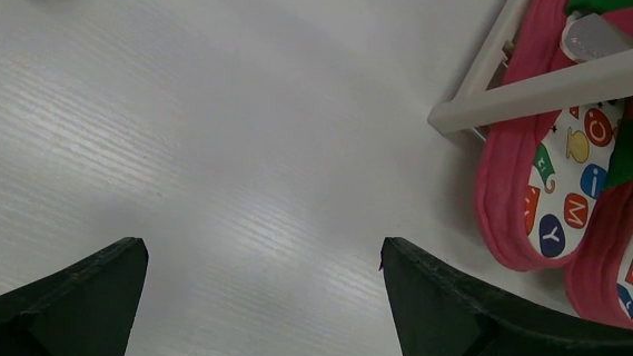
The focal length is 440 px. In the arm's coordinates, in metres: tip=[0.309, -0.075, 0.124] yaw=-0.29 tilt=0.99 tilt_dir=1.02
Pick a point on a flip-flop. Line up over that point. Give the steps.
Flip-flop: pixel (525, 159)
Where the gripper would land: (198, 236)
Offset right in the picture ≈ 0.185 m
Offset up in the picture ≈ 0.045 m
Picture right, in the arm's axes = (cos(yaw), sin(yaw)) = (cos(-0.29), sin(-0.29)) = (0.958, -0.286)
Picture up, in the arm's axes = (-sin(yaw), cos(yaw)) = (0.286, 0.958)
Move = offset right * picture right + offset up * picture up = 0.185 * (0.958, -0.286) + 0.045 * (0.286, 0.958) = (0.190, -0.010) m
Target = tip + move = (0.309, -0.075) + (0.190, -0.010) = (0.499, -0.085) m
Distance to move = sqrt(0.190^2 + (-0.010)^2) = 0.190 m
Lined up already (within 0.02 m)? 0.190 >= 0.02, so no
